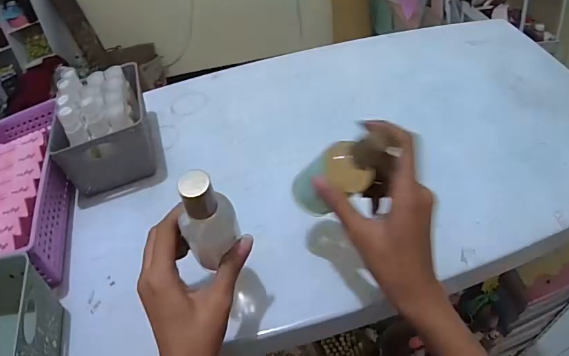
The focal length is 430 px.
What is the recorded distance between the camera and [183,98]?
54.4cm

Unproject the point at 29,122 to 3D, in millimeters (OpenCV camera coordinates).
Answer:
(-329, -76, 476)

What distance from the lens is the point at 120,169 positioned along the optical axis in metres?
0.418

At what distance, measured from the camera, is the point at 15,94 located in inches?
78.83

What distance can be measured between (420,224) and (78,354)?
0.978ft

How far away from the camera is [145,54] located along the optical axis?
2117 mm

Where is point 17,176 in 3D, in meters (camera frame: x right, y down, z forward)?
(-0.287, -0.005, 0.392)

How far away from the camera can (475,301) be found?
0.586 m

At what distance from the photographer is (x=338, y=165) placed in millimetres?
290

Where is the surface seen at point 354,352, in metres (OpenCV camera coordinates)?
(0.106, 0.255, 0.582)

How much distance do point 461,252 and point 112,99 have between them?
374 mm

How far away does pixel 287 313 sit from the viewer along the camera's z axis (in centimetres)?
32.9

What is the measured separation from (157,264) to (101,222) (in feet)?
0.616

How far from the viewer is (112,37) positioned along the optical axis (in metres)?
2.178

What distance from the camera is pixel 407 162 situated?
0.268m
